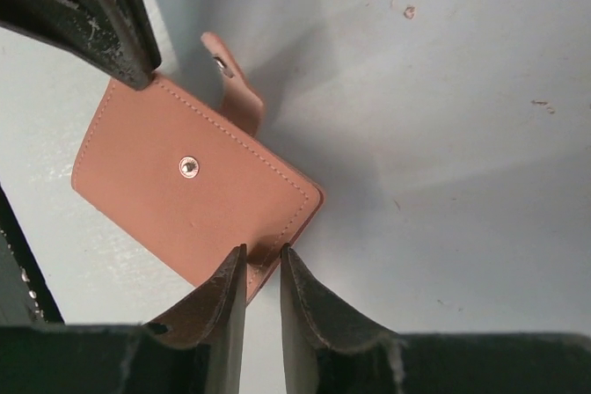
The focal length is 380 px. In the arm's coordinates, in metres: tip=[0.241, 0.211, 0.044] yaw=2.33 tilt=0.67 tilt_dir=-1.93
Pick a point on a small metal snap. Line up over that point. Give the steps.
Small metal snap: pixel (189, 163)
Spot straight below the gripper: (263, 252)
Offset right in the image ≈ -0.033 m
Offset up in the image ≈ 0.033 m
Image right, in the arm's axes = (cos(yaw), sin(yaw)) = (cos(2.33), sin(2.33)) = (-0.688, 0.725)
Image up, in the arm's axes = (-sin(yaw), cos(yaw)) = (-0.725, -0.688)
Move = offset right × image right + offset up × image up = -0.033 × (-0.688, 0.725) + 0.033 × (-0.725, -0.688) = (-0.001, -0.047) m
New position = tip + move = (0.241, 0.211) + (-0.001, -0.047) = (0.240, 0.164) m
Length of the move = √((-0.001)² + (-0.047)²) = 0.047 m
Lined up before the move (within 0.02 m)? 0.047 ≥ 0.02, so no
